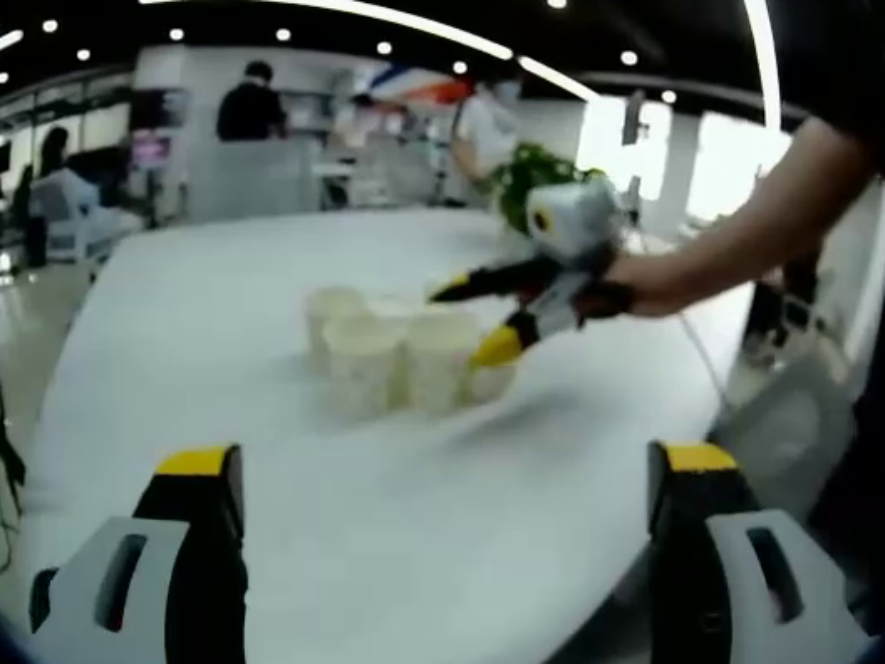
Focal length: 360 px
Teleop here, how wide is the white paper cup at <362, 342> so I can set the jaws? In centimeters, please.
about 6.0 cm
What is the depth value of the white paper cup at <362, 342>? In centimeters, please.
about 30.9 cm
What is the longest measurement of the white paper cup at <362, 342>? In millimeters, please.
about 98 mm
